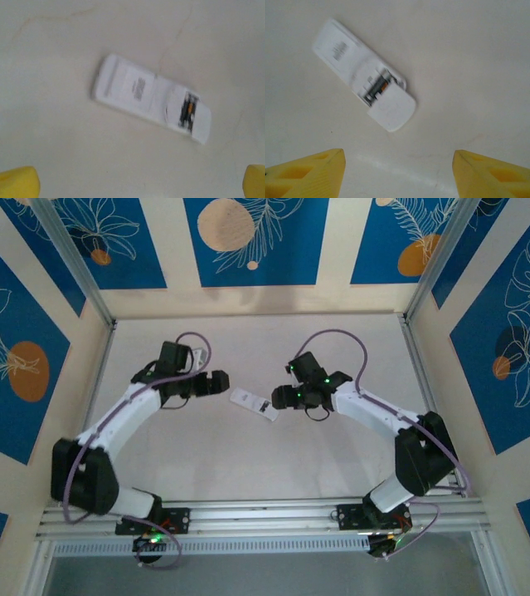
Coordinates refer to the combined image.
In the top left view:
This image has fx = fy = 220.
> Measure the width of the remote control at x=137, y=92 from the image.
Somewhere near 5.5 cm.
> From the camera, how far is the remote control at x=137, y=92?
Estimated at 24.4 cm.
